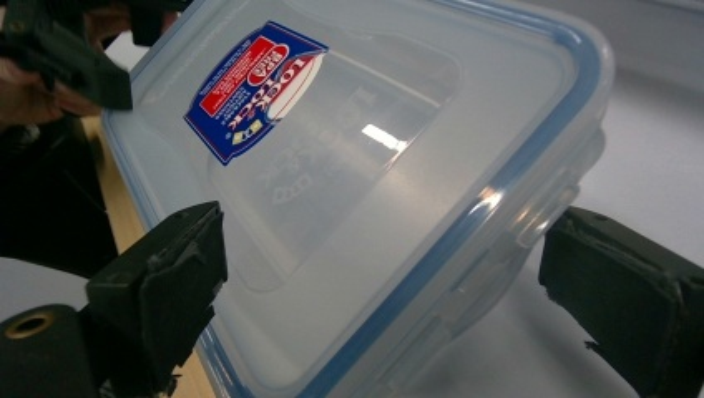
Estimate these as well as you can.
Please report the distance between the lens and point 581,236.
7.4 cm.
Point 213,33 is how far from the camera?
It's roughly 16.3 cm from the lens.
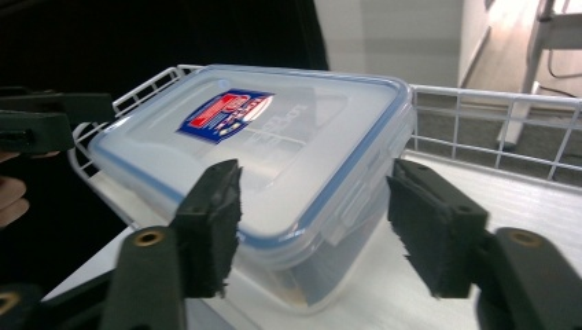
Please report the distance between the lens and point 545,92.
142.4 cm.
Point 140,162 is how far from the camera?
It's roughly 17.5 cm from the lens.
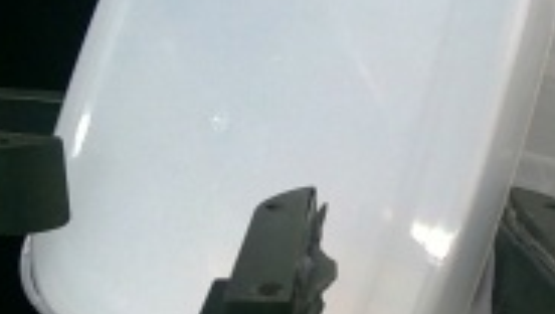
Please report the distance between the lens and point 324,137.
16.8 cm.
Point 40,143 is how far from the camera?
It's roughly 15.6 cm from the lens.
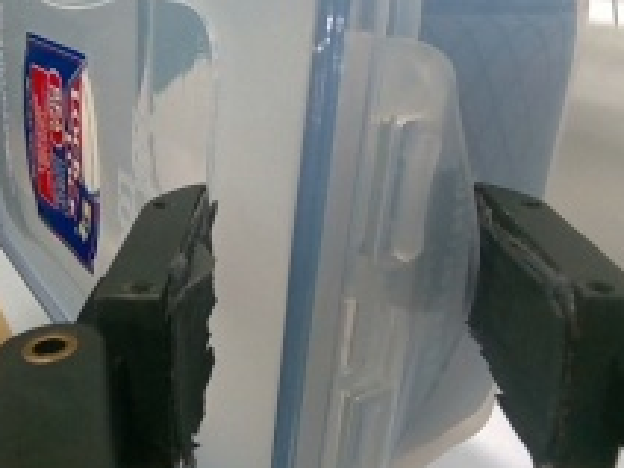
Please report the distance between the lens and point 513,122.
11.8 cm.
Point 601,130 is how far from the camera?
It's roughly 33.2 cm from the lens.
